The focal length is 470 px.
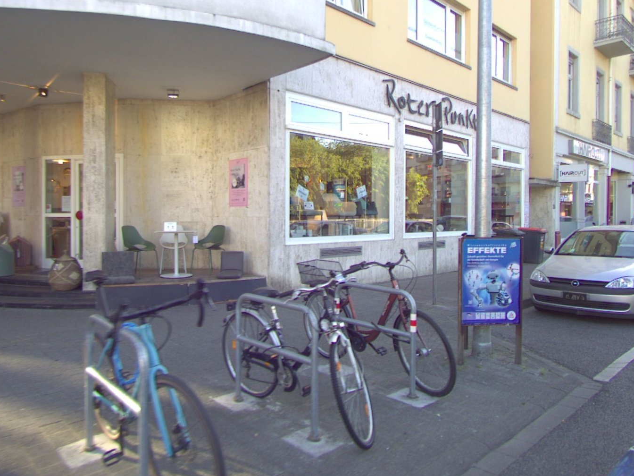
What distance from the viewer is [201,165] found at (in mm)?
8943

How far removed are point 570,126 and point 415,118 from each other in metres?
9.96

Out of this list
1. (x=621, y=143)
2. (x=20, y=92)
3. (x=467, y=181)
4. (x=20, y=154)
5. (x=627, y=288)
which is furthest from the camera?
(x=621, y=143)

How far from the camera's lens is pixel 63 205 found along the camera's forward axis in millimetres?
8923

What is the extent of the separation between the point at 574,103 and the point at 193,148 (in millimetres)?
16718

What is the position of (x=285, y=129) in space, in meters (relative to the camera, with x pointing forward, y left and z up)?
(7.99, 0.56, 1.80)

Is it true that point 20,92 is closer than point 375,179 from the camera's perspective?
Yes

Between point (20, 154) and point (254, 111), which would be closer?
point (254, 111)

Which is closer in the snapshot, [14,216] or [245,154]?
[245,154]

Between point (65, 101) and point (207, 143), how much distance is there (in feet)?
9.79

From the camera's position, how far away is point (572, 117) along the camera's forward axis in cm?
1858

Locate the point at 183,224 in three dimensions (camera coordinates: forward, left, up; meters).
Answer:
(8.91, 2.62, 0.25)

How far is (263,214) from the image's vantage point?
791cm

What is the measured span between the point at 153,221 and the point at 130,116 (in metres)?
1.99

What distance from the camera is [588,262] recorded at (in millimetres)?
7713

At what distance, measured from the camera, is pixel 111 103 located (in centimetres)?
859

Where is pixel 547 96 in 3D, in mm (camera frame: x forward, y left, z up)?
(17531, -8185, 4912)

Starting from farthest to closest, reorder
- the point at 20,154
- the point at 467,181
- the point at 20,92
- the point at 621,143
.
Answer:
1. the point at 621,143
2. the point at 467,181
3. the point at 20,154
4. the point at 20,92

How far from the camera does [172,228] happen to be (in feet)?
25.7

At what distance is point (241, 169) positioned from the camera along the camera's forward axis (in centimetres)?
831

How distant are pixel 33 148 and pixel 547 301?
389 inches

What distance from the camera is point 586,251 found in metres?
8.23

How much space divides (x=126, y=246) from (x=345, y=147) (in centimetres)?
1083
